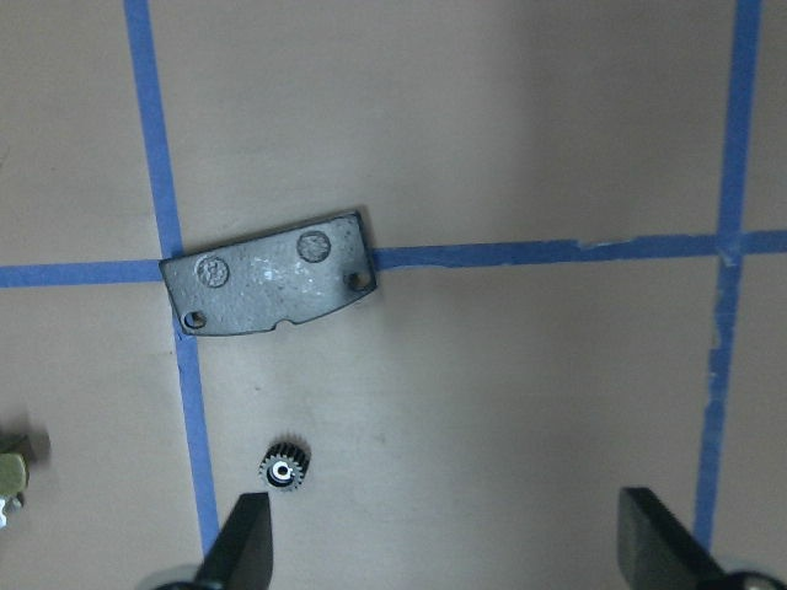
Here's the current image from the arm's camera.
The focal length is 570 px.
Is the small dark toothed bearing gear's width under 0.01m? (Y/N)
N
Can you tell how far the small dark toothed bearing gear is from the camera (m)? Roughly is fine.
0.27
